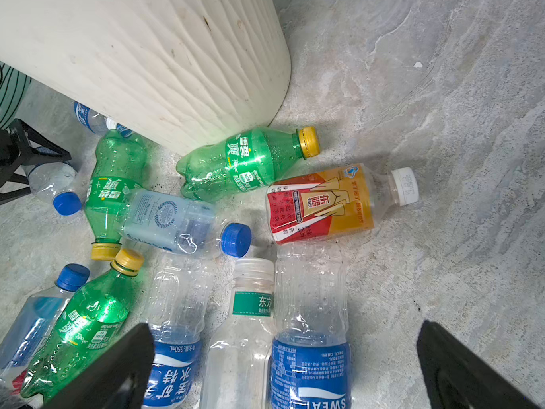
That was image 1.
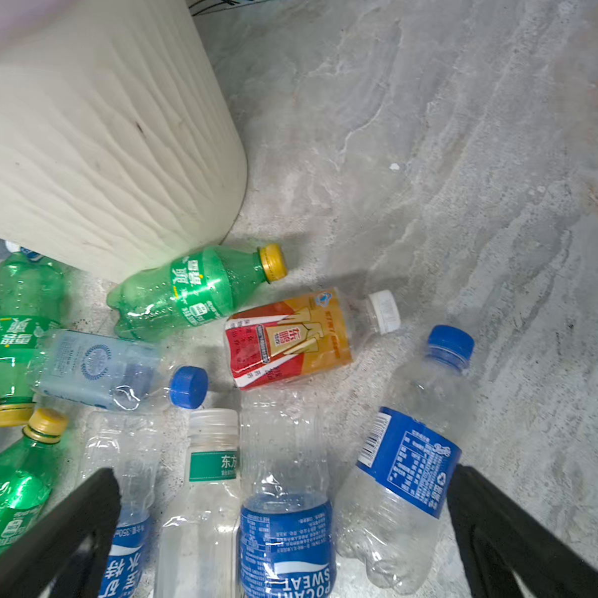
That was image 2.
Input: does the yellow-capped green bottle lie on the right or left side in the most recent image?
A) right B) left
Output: B
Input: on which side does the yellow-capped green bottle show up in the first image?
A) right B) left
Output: B
